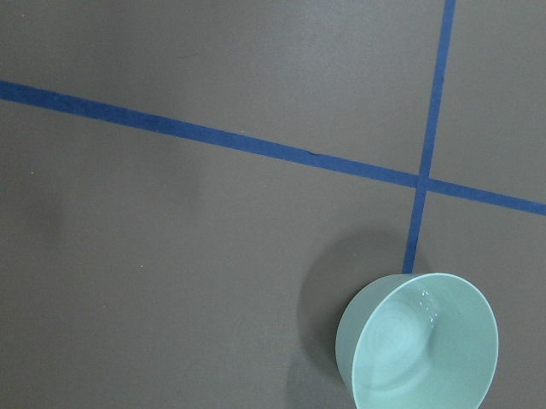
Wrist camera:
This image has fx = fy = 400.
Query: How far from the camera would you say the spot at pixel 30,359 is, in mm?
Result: Around 225mm.
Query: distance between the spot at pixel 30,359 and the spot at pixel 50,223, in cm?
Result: Around 7.9cm.
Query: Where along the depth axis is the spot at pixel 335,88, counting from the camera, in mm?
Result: Around 275mm.
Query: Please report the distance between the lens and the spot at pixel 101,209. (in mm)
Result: Around 231mm.
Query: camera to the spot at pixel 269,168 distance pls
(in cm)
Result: Around 26.3cm.
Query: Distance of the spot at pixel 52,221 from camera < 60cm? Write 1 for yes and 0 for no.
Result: 1
